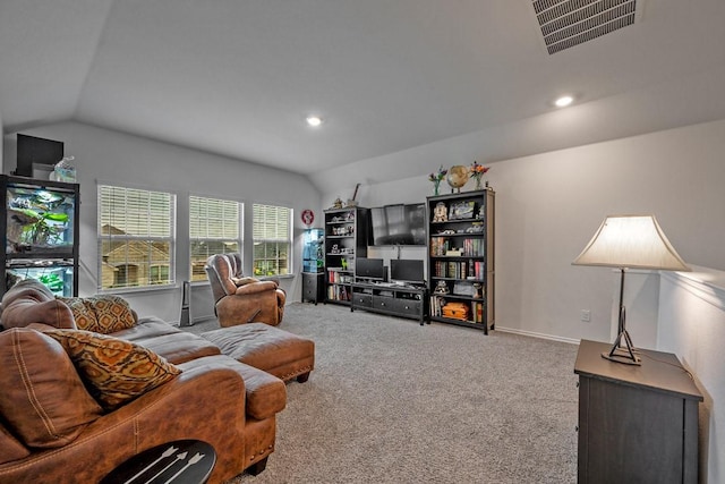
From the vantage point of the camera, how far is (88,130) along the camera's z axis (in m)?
3.94

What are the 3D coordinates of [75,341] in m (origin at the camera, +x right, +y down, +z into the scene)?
(-1.06, 0.37, 1.15)

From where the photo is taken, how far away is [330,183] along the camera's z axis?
6395 millimetres

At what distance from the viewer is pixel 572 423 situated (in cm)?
206

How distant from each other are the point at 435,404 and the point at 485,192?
2900mm

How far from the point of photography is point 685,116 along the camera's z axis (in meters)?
3.12

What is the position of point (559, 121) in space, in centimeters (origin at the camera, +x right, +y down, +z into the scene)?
(225, -138, 357)

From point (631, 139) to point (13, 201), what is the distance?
6572mm

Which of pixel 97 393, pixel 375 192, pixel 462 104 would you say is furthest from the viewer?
pixel 375 192

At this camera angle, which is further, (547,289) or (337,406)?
(547,289)

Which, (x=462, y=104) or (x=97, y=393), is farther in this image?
(x=462, y=104)

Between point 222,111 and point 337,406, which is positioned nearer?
point 337,406

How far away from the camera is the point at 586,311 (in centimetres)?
377

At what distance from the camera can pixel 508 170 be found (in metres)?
4.36

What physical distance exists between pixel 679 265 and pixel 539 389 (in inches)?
66.3

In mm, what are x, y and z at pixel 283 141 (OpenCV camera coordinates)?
(-1140, -1460, 4508)

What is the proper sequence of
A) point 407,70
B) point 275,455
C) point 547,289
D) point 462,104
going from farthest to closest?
1. point 547,289
2. point 462,104
3. point 407,70
4. point 275,455

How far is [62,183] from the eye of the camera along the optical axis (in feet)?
10.9

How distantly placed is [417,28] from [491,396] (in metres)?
2.81

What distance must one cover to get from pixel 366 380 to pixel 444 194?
9.93 ft

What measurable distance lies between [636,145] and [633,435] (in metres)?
3.52

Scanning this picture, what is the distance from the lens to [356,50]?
246 centimetres

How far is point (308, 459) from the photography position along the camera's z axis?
1.72 metres
